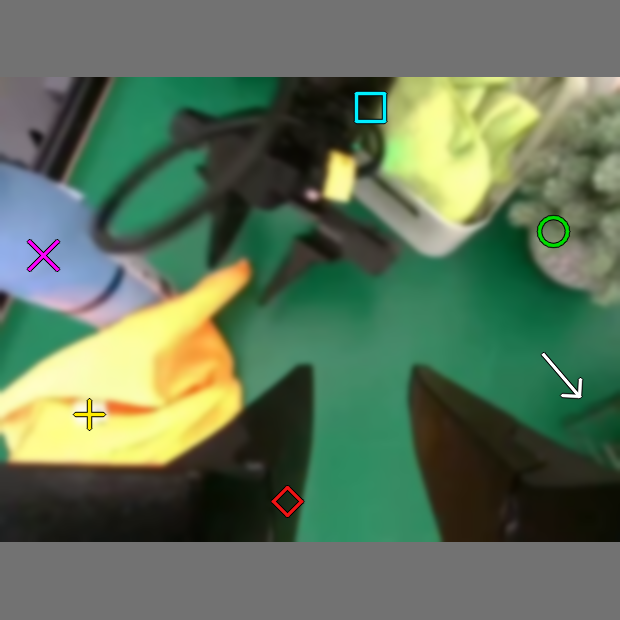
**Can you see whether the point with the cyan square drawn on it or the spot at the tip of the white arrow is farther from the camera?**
spot at the tip of the white arrow

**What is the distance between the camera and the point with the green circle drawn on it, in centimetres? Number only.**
28.3

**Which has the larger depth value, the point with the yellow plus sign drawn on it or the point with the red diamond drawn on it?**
point with the yellow plus sign drawn on it

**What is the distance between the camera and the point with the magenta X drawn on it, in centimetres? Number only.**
18.4

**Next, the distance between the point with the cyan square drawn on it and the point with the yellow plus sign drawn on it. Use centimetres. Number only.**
26.9

